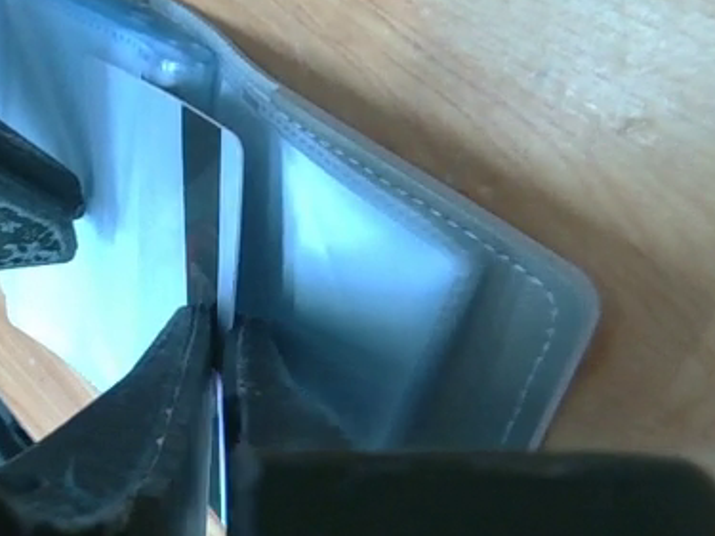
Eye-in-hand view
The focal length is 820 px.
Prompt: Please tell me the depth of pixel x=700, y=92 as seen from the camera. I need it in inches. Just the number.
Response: 3.7

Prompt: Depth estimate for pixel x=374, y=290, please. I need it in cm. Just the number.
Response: 12.6

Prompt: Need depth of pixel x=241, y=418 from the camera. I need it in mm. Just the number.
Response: 94

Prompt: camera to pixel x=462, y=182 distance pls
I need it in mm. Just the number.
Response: 120

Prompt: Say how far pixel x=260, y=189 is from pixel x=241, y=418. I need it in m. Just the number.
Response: 0.053

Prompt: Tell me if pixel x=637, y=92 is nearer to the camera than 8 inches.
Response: Yes

